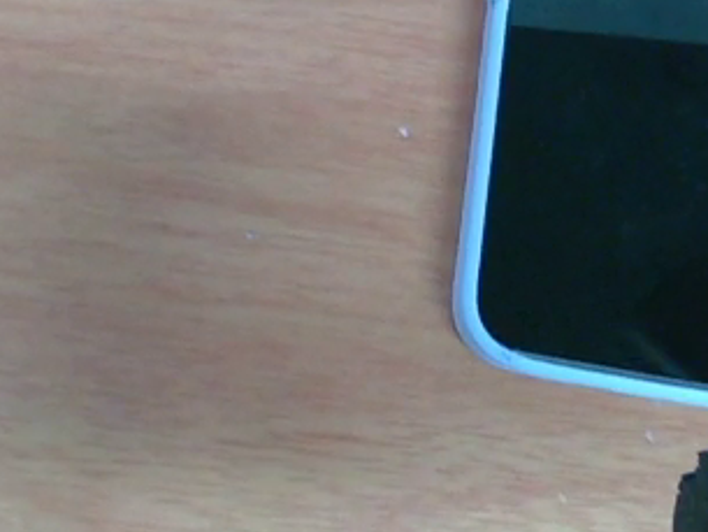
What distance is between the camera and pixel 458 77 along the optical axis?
0.710 ft

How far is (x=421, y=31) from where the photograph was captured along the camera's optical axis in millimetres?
217

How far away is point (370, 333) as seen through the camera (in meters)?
0.203

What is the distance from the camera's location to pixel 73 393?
191mm

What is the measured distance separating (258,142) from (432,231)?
4.4 cm

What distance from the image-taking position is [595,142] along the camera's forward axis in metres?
0.207

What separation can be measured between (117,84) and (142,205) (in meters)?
0.030

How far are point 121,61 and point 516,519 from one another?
0.133 m

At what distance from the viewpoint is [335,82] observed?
0.212 meters

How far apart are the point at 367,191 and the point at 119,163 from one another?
5.7cm

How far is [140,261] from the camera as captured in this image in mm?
198

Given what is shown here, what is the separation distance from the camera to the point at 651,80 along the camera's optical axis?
0.211 metres

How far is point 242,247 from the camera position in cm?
20.2

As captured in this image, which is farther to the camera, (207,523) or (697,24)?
(697,24)

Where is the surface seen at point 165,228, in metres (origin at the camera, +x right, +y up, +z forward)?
(-0.042, 0.008, 0.200)

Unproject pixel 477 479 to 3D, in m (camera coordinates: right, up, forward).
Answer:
(0.025, -0.045, 0.201)

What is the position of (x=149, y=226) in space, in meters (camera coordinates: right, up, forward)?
(-0.046, 0.009, 0.199)

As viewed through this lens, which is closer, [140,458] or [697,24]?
[140,458]

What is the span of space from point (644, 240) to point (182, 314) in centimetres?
10.1

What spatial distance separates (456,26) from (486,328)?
0.074m
